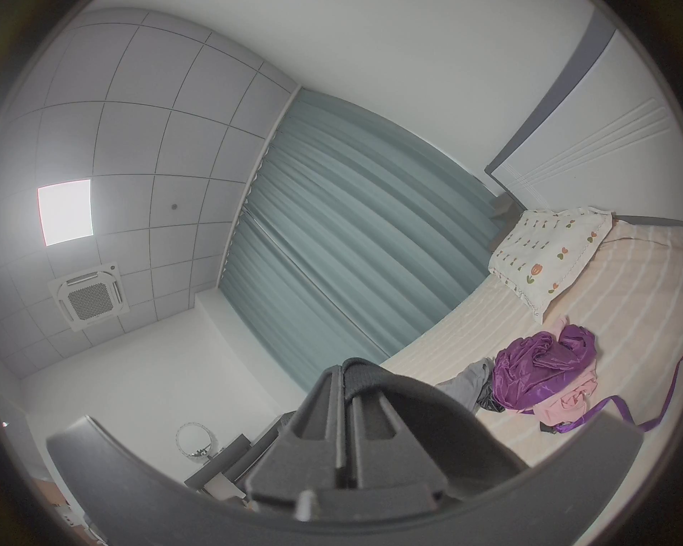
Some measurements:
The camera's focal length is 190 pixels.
1. Could you check if the spot at pixel 485,340 is closer to the camera than 0.9 m? Format: JSON
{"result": true}
2. Could you estimate how far the spot at pixel 254,125 is from the camera in m? Format: JSON
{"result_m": 1.54}
3. In terms of distance to the camera, which is greater: the spot at pixel 260,293 or the spot at pixel 417,281? Format: JSON
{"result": "spot at pixel 260,293"}
4. Could you estimate how far the spot at pixel 487,260 is from the camera in m? Format: JSON
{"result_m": 1.21}
5. how far away is the spot at pixel 173,319 from the camera in this shot
Report lengths in m. Format: JSON
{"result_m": 2.41}
6. What is the distance between the camera and the spot at pixel 228,199 in m? Format: JSON
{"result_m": 2.02}
7. What distance separates the spot at pixel 487,260 from the spot at pixel 173,319 in m? Format: JSON
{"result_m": 4.23}
